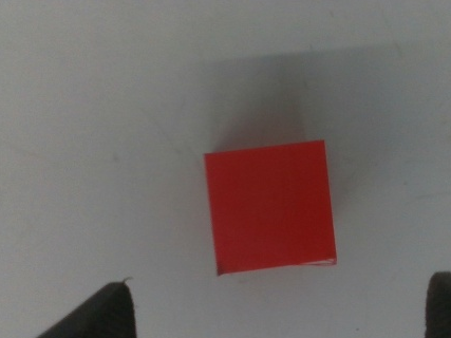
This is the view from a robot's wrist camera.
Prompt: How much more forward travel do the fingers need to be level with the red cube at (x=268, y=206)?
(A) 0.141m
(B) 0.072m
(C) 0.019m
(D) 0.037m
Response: B

